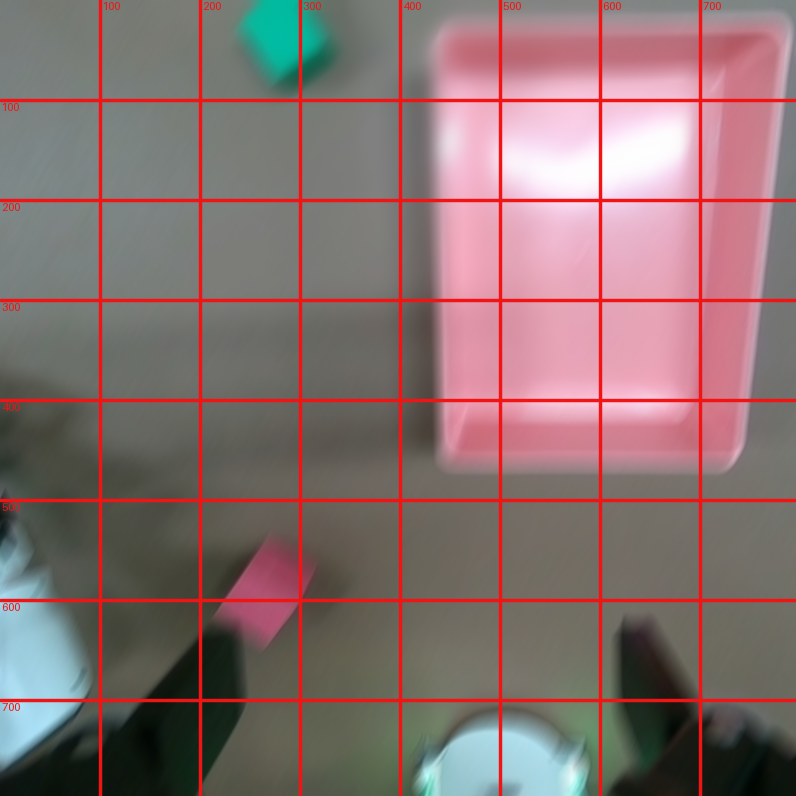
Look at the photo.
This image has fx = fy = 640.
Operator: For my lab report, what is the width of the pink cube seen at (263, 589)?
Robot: Looks like 62 millimeters.
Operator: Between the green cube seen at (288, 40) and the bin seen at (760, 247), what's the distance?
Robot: Somewhere around 385 millimeters.
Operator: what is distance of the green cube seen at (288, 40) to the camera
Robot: The green cube seen at (288, 40) sits about 478 millimeters away.
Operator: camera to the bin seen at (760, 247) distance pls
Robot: About 471 millimeters.
